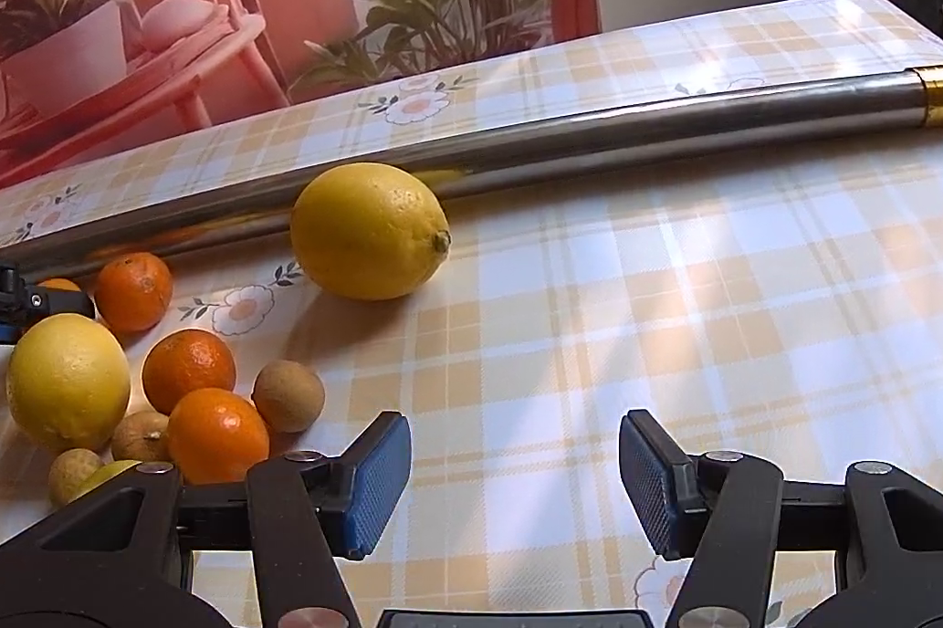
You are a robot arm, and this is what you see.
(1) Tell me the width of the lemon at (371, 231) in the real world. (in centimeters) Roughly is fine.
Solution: Just about 7 cm.
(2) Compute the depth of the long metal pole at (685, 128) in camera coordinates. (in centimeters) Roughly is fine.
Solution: About 31 cm from the camera.
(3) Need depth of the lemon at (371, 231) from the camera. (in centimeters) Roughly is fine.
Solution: It's roughly 26 cm from the lens.
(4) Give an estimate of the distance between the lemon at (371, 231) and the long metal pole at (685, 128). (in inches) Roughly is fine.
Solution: My estimate is 6 in.
